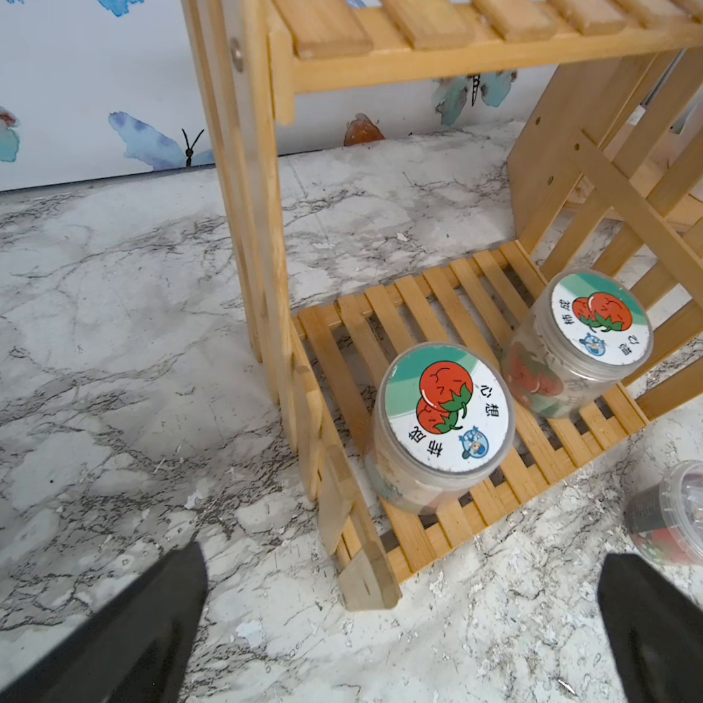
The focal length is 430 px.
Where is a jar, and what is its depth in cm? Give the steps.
Pixel: (443, 408)
Edge pixels: (372, 416), (511, 445)
Size in the image = √((511 - 372)² + (445 - 416)²) = 142 px
Physical size ≈ 8.1 cm
Depth = focal length × physical size / size in the image = 430 × 8.1 / 142 = 24.5 cm
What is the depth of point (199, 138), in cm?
45.0
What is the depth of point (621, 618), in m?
0.09
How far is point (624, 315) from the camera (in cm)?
31.1
